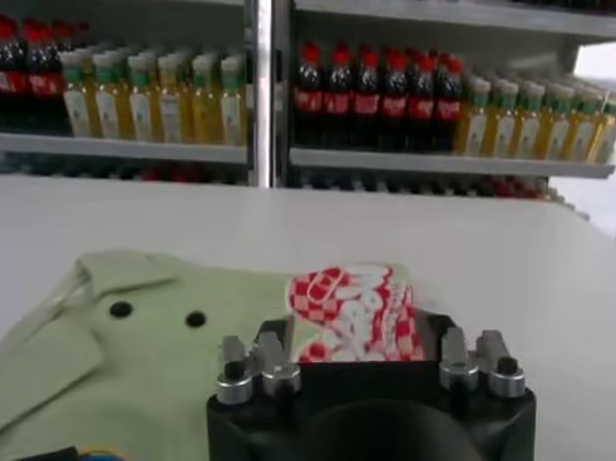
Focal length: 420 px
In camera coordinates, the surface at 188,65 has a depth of 42.1 inches.
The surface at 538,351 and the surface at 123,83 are 42.0 inches apart.
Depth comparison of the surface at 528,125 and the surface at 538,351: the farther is the surface at 528,125.
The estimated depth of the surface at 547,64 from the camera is 51.1 inches.
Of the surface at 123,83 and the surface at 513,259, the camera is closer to the surface at 513,259.
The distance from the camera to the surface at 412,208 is 22.1 inches.
